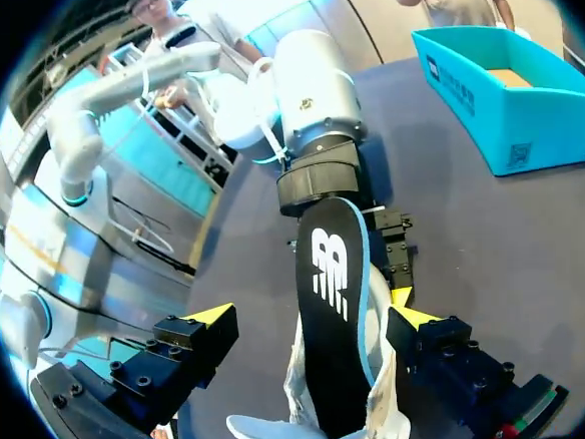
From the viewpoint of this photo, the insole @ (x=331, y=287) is 13 cm away.
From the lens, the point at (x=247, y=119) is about 26 cm away.
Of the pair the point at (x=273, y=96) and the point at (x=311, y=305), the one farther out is the point at (x=273, y=96).
